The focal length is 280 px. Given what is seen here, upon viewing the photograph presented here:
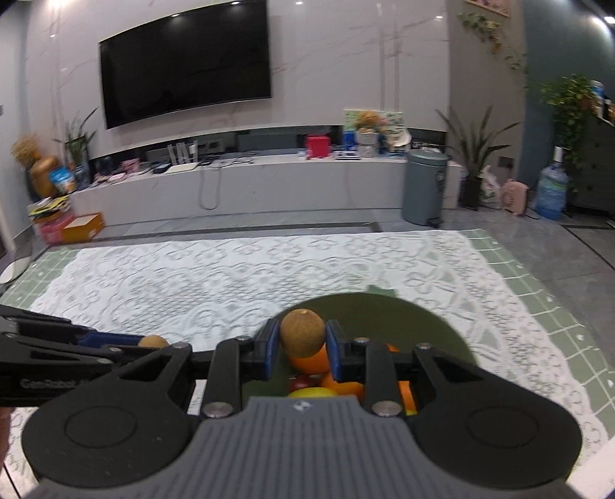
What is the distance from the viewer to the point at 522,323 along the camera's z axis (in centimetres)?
32.4

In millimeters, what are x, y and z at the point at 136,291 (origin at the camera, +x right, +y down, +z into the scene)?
(-283, 57, 431)

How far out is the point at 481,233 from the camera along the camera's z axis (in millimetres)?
568

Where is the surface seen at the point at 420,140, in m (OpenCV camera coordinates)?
(0.827, -0.830, 1.784)

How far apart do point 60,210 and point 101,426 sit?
93.10 inches

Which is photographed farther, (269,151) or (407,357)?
(269,151)

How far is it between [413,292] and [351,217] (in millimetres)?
1315

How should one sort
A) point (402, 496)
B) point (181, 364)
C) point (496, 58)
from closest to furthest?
point (402, 496)
point (181, 364)
point (496, 58)

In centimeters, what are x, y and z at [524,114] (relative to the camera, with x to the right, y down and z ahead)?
(177.2, -115.4, 157.3)

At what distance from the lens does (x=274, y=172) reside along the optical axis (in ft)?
5.40

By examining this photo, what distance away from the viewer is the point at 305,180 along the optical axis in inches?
65.87

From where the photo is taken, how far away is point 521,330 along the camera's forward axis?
0.31 meters

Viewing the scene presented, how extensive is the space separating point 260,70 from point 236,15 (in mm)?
426

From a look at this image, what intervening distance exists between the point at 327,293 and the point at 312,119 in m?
1.62

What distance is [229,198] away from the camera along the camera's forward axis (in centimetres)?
171.6

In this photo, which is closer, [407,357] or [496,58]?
[407,357]

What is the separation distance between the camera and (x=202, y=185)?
1667 mm

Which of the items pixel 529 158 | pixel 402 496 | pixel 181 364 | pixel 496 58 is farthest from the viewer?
pixel 529 158

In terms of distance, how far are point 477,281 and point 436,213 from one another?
1253 millimetres

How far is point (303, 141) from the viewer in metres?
1.84

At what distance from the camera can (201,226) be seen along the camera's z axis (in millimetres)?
1662

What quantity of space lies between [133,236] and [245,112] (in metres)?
1.07
